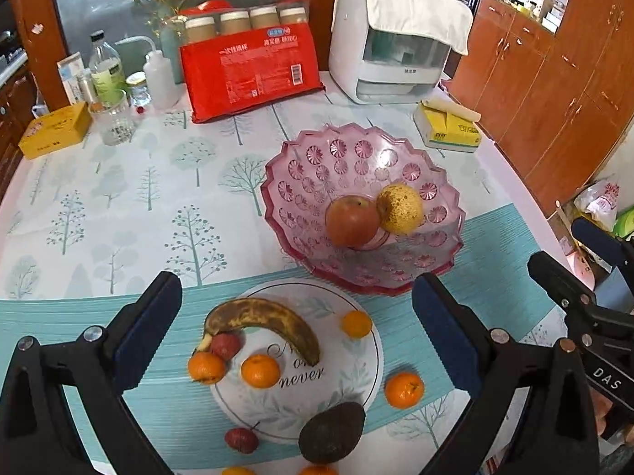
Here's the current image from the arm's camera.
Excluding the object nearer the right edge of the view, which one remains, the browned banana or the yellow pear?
The browned banana

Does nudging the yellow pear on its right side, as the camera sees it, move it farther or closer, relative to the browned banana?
Closer

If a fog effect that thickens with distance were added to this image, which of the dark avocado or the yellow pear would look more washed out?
The yellow pear

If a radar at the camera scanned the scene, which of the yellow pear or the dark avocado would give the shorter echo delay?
The dark avocado

